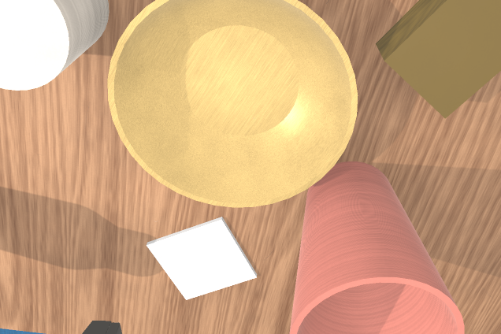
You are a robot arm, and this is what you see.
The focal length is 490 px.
Should you shift left or right to be lined up with the bowl at (232, 93)?
Left
Please say distance from gripper finger tip until the cup at (365, 250). Give it in cm. No need to be exact.
11 centimeters
The cylinder at (33, 17) — how far ahead of the fingertips along the approach axis (cm)? No need to be exact.
13 centimeters
